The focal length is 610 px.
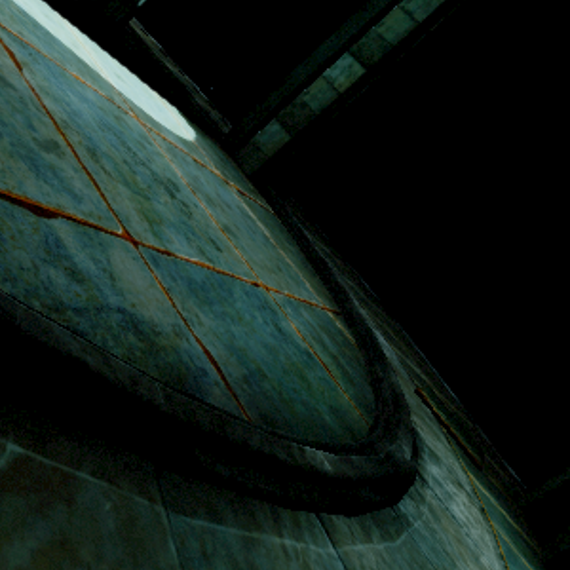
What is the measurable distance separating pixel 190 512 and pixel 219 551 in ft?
0.32

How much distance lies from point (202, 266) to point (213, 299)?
0.92ft

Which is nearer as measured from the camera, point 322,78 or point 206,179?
point 206,179

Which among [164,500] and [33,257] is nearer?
[164,500]

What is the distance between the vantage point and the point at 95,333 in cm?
162

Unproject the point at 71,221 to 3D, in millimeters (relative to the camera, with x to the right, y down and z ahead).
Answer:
(-736, -220, 1988)

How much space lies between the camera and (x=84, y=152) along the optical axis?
104 inches

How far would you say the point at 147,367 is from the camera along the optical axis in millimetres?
1747

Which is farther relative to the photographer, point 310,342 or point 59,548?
point 310,342

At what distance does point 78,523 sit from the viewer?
100cm

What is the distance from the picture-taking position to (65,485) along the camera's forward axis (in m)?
1.03

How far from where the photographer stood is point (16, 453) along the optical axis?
3.19 ft

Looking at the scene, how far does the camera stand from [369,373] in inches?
190

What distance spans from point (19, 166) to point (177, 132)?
3.79 meters

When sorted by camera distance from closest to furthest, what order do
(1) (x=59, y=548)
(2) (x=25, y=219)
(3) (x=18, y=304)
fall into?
(1) (x=59, y=548), (3) (x=18, y=304), (2) (x=25, y=219)

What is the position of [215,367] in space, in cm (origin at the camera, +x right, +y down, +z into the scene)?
(-26, 29, 221)

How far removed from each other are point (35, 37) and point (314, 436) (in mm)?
2807

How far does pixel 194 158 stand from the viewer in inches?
208

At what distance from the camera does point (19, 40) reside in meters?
3.07

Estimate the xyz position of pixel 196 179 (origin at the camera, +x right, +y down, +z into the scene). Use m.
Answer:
(-0.69, -0.83, 4.61)

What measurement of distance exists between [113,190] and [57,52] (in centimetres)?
167

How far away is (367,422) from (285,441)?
1.85m

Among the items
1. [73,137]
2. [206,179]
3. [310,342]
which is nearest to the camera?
[73,137]
